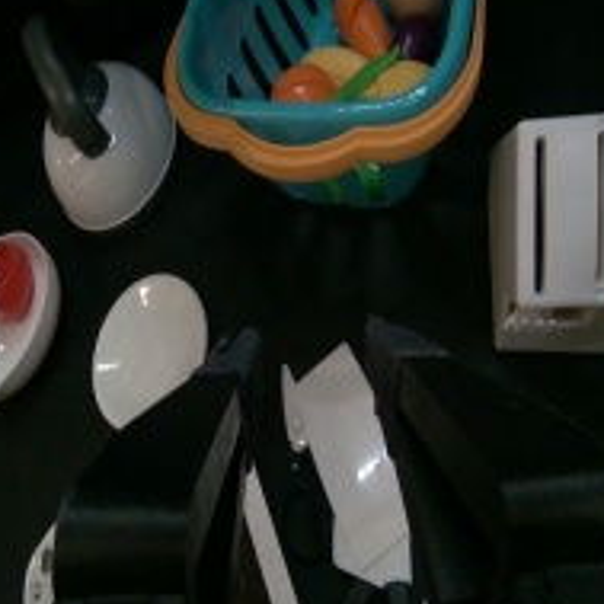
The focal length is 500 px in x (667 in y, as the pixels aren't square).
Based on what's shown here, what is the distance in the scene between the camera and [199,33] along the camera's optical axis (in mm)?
333

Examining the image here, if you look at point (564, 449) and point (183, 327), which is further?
point (183, 327)

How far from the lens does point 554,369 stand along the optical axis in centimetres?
31.3

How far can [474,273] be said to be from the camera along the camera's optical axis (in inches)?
13.65

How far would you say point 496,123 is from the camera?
383 millimetres

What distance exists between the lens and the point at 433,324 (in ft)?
1.12

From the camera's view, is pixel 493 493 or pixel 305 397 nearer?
pixel 493 493

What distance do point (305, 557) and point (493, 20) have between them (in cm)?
35.0

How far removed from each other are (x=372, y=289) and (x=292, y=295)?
2.34 inches

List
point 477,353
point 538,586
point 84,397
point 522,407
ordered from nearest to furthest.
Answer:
point 538,586 < point 522,407 < point 477,353 < point 84,397

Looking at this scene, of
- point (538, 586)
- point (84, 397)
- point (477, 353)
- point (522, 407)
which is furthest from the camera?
point (84, 397)

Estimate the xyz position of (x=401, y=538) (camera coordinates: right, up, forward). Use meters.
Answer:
(0.058, -0.104, 0.298)

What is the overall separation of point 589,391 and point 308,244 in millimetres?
201

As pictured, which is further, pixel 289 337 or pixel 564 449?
pixel 289 337

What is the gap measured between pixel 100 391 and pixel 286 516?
0.547 ft

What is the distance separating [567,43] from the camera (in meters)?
0.39

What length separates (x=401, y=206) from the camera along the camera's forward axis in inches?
14.94

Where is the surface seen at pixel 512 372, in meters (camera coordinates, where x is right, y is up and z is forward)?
(0.132, -0.033, 0.318)

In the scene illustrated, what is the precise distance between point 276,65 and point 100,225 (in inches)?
7.21

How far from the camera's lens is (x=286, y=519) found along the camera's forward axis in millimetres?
320

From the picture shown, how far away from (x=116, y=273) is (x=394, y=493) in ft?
0.89

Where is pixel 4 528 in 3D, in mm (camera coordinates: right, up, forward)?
(-226, -130, 375)

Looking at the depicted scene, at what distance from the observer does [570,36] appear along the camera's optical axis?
1.286 feet
